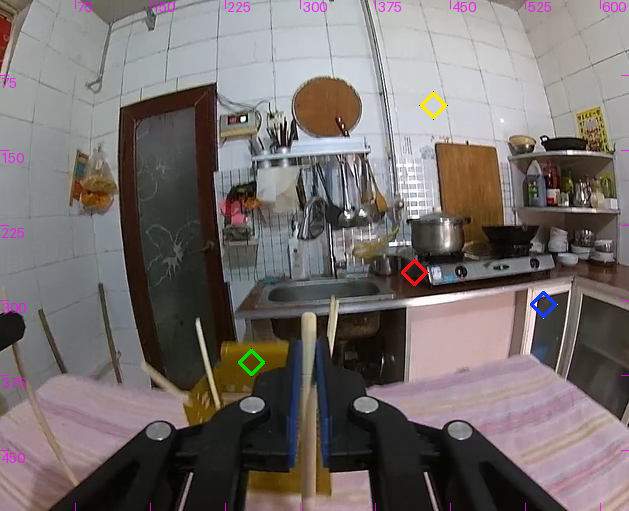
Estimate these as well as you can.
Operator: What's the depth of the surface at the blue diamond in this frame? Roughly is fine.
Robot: around 4 ft
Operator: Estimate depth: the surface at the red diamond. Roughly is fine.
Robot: around 4 ft
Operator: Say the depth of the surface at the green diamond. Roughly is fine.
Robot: around 1 ft
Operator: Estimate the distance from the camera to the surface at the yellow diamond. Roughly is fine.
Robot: around 5 ft
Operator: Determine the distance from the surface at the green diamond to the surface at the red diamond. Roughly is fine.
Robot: around 4 ft
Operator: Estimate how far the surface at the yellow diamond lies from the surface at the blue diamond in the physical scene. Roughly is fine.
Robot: around 4 ft
